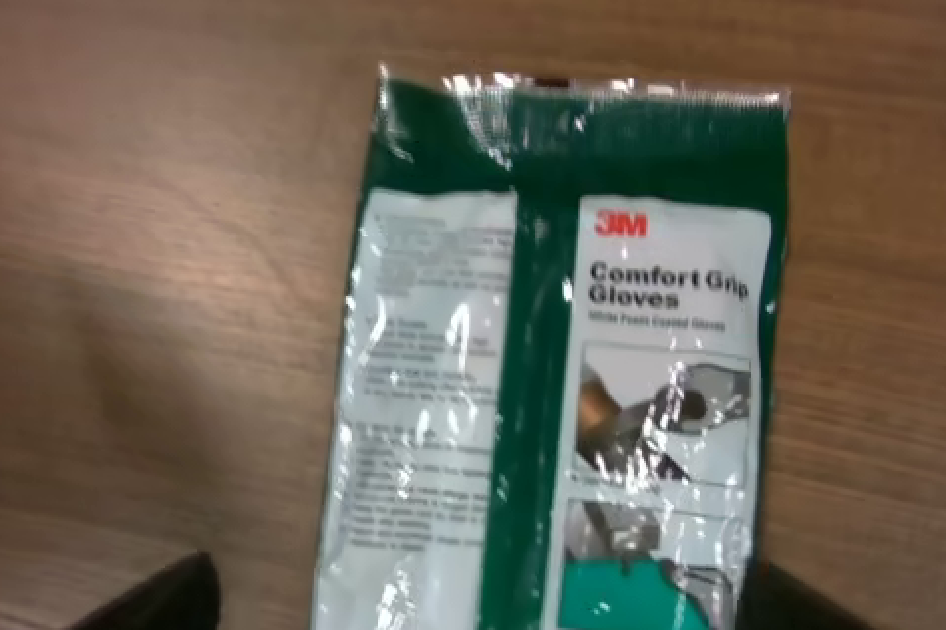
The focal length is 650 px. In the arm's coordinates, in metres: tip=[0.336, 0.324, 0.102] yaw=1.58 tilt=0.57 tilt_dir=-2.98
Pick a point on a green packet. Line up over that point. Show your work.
Green packet: at (543, 501)
Spot straight below the gripper: (511, 510)
Gap right in the image ≈ 0.010 m
Gap up in the image ≈ 0.003 m
Image right, in the arm's axes = (cos(yaw), sin(yaw)) = (cos(1.58), sin(1.58)) = (-0.009, 1.000)
Image up, in the arm's axes = (-sin(yaw), cos(yaw)) = (-1.000, -0.009)
Move = gap right · image right + gap up · image up = 0.010 · (-0.009, 1.000) + 0.003 · (-1.000, -0.009) = (-0.003, 0.010) m
Goal = tip + move = (0.336, 0.324) + (-0.003, 0.010) = (0.333, 0.334) m
Length of the move = √((-0.003)² + 0.010²) = 0.010 m
Lined up to begin with (within 0.02 m)? 0.010 < 0.02, so yes
